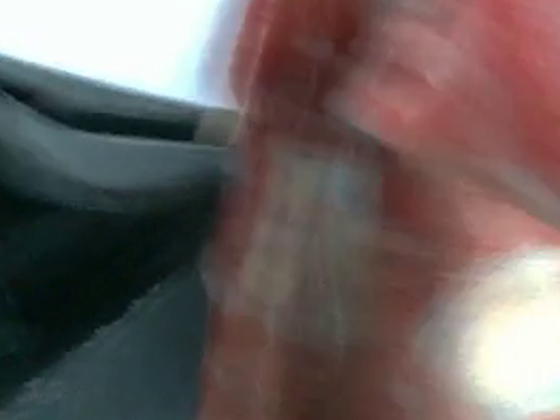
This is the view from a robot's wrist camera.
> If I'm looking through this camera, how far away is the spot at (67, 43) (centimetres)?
About 21.7 cm
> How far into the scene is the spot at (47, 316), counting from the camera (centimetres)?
About 11.5 cm
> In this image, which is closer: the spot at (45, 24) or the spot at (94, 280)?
The spot at (94, 280)
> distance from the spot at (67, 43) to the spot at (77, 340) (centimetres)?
About 12.3 cm
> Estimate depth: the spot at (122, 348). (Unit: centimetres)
About 11.8 cm
